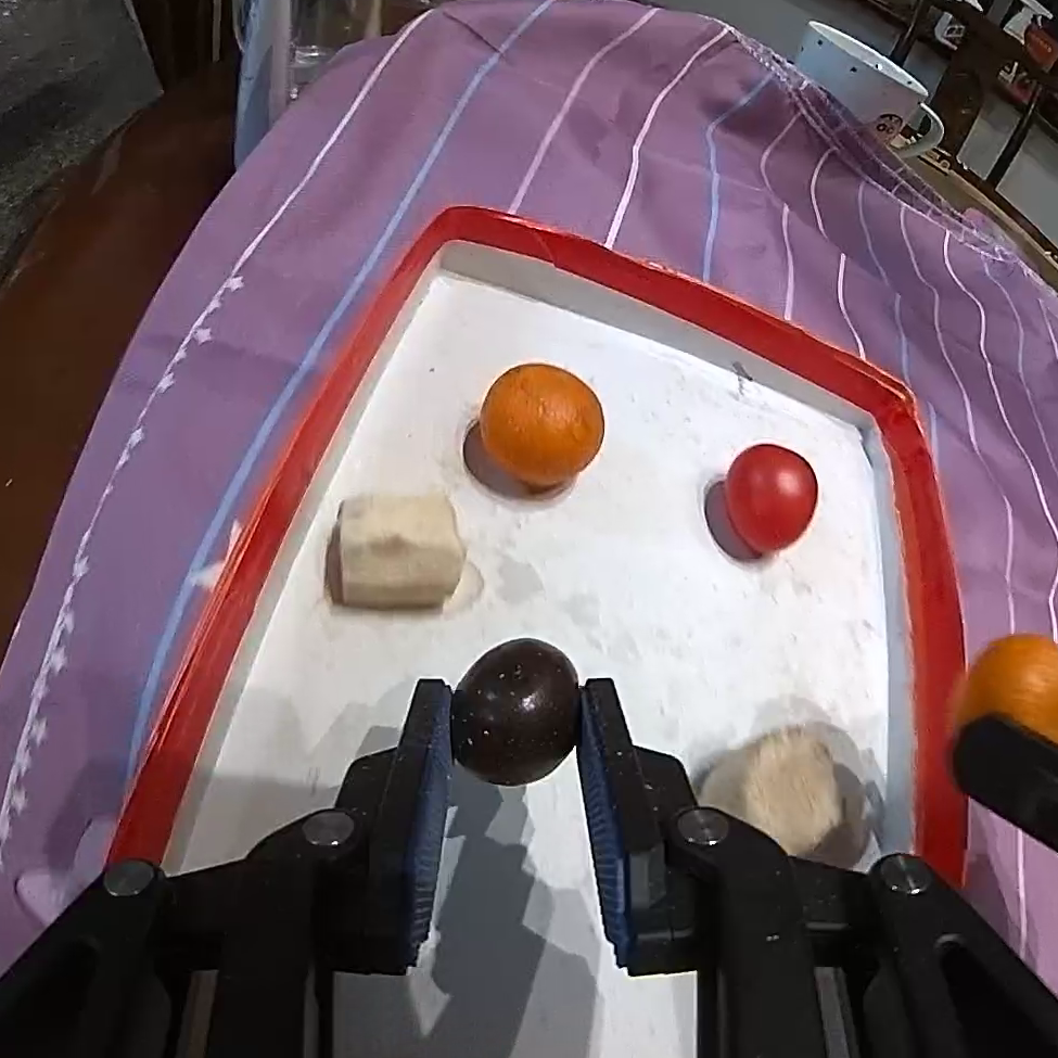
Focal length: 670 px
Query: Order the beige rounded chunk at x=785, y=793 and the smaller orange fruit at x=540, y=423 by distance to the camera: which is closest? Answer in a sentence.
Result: Measured from the camera, the closer of the beige rounded chunk at x=785, y=793 and the smaller orange fruit at x=540, y=423 is the beige rounded chunk.
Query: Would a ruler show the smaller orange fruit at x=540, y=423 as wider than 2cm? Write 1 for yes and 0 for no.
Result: 1
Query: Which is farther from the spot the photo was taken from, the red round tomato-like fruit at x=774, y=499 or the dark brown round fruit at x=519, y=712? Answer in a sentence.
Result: In this photo, of the red round tomato-like fruit at x=774, y=499 and the dark brown round fruit at x=519, y=712, the more distant one is the red round tomato-like fruit.
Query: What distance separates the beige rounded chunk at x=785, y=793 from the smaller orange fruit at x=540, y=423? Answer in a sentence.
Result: A string stretched from the beige rounded chunk at x=785, y=793 to the smaller orange fruit at x=540, y=423 would measure 11.5cm.
